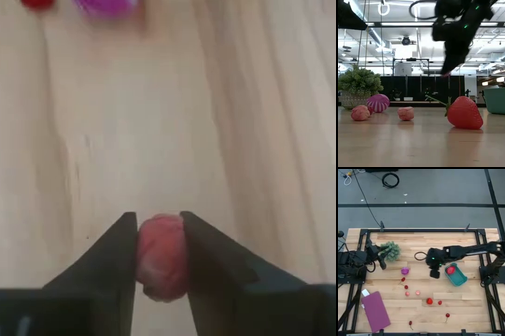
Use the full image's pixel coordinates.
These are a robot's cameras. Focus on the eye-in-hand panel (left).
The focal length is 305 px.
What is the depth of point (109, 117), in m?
0.220
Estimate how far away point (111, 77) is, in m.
0.223
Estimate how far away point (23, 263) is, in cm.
20.9
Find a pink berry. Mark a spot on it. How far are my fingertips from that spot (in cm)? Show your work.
Where the fingertips would meet: pixel (161, 221), depth ≈ 10.9 cm
Pink berry: pixel (160, 256), depth ≈ 9.0 cm
Forward = object depth - fingertip depth = 9.0 - 10.9 = -1.9 cm
Right of the fingertips ≈ -0.2 cm
Down from the fingertips ≈ 0.7 cm
Straight-line distance = √(forward² + right² + down²) = √((-1.9)² + (-0.2)² + 0.7²) = 2.0 cm
